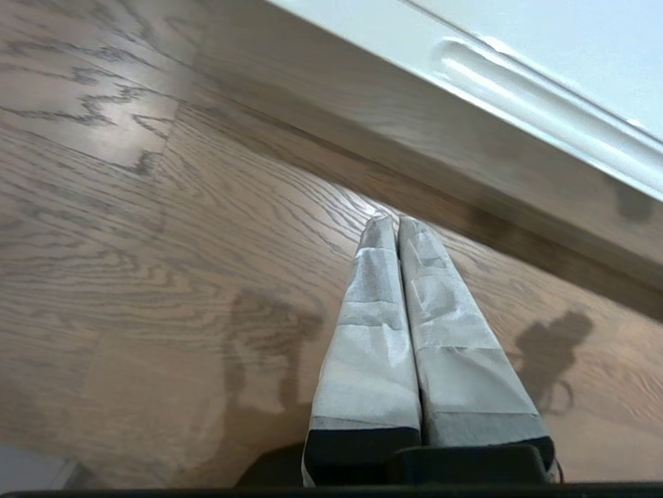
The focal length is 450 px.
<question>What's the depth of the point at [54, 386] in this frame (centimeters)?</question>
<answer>77</answer>
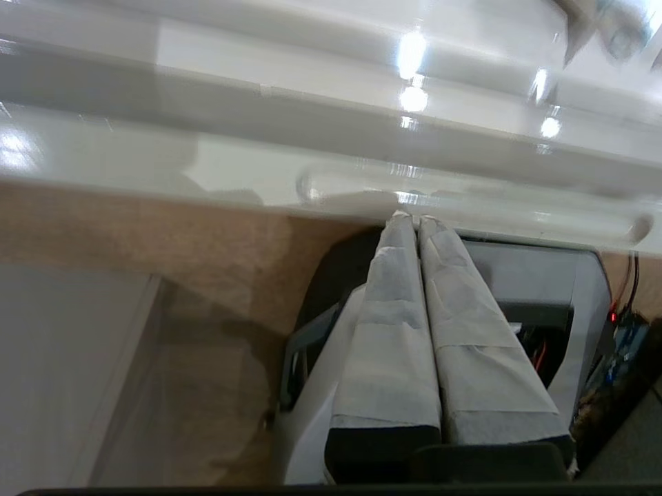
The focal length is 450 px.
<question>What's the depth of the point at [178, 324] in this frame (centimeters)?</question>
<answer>91</answer>
